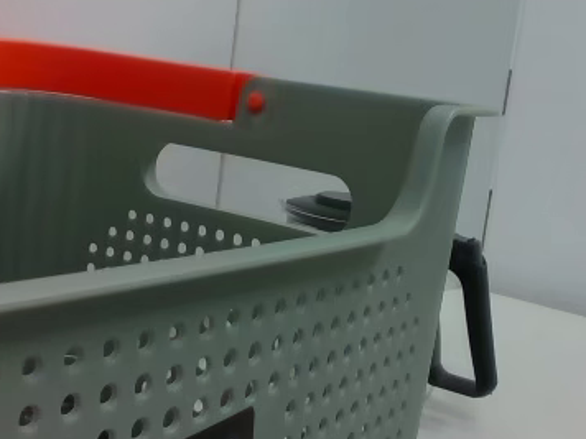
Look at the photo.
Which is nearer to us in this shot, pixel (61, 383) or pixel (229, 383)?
Pixel (61, 383)
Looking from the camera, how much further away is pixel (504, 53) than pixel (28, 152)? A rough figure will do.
47 centimeters
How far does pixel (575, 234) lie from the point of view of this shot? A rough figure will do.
95 centimeters
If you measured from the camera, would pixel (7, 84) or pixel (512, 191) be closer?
Pixel (7, 84)
